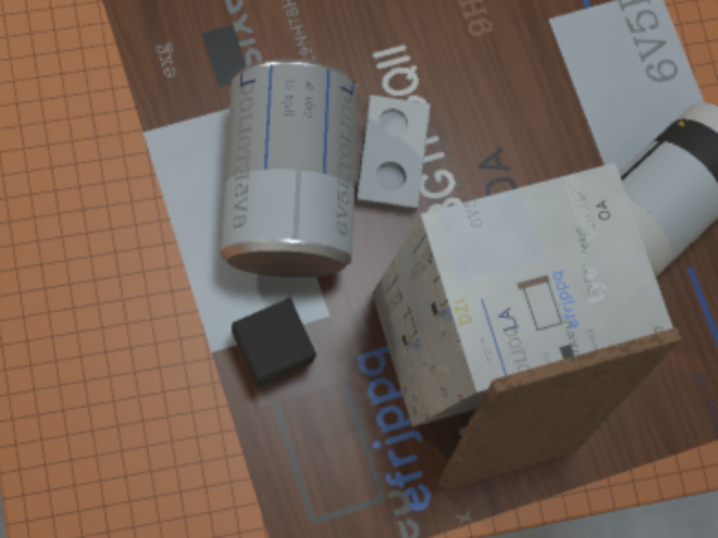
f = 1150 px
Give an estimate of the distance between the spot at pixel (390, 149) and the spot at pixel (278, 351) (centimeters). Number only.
14.6
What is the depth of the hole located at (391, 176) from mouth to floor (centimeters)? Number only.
0.9
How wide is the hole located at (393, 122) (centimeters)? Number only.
1.8
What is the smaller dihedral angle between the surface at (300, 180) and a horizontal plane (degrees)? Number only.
6
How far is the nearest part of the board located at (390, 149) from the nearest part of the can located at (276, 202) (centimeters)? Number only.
1.1
